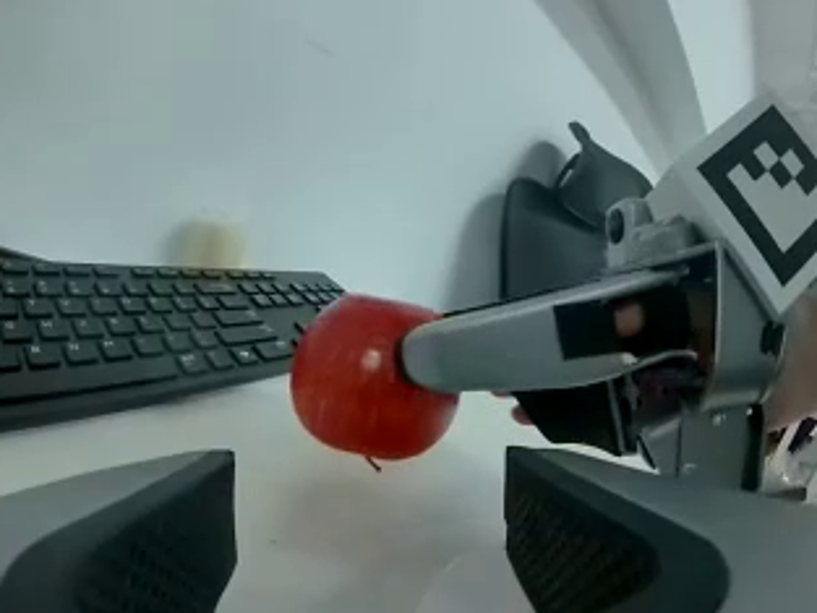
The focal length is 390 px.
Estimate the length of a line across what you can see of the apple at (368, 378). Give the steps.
True span ≈ 7.0 cm
Endpoints: (350, 295), (387, 460)
Span in the image = √((387 − 350)² + (460 − 295)²) = 169 px
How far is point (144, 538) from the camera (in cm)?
5.1
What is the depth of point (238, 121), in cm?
38.9
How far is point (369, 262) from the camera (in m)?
0.560
